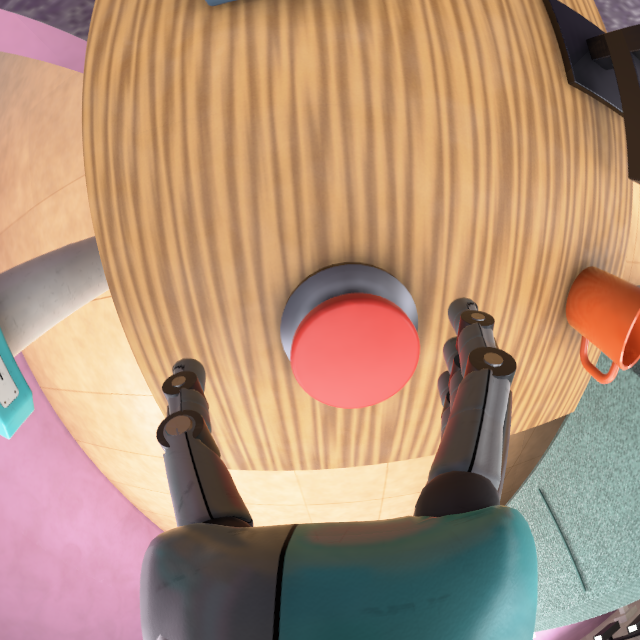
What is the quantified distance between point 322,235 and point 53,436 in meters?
2.729

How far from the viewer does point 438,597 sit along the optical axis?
17 millimetres

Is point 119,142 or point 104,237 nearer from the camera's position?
point 119,142

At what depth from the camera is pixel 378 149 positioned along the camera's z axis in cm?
16.4

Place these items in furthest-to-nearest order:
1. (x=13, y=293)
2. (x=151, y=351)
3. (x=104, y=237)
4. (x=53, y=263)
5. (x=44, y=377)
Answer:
(x=44, y=377) → (x=53, y=263) → (x=13, y=293) → (x=151, y=351) → (x=104, y=237)

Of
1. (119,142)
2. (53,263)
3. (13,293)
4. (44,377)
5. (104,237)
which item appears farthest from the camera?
(44,377)

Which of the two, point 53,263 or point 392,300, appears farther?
point 53,263

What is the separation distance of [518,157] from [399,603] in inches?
10.54

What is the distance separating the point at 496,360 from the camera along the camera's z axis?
64 mm

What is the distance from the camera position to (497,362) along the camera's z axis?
0.207ft

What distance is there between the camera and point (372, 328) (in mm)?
170

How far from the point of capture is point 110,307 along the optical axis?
107.1cm

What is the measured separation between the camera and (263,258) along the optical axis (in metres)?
0.199

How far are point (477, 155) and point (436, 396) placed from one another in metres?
0.229

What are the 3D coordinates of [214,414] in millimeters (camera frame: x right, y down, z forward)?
(-114, 102, 269)

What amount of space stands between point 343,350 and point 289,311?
2.18 inches

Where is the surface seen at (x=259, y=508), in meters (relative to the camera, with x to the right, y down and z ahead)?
(-0.497, 1.547, 1.852)

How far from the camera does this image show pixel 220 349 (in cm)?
23.3

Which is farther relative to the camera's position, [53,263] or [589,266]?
[53,263]

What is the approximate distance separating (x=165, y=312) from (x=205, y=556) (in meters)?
0.229

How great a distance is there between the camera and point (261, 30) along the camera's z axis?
118 millimetres

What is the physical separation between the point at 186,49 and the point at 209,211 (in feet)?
0.474

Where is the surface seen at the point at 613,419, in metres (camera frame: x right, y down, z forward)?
(1.019, 0.345, 0.511)
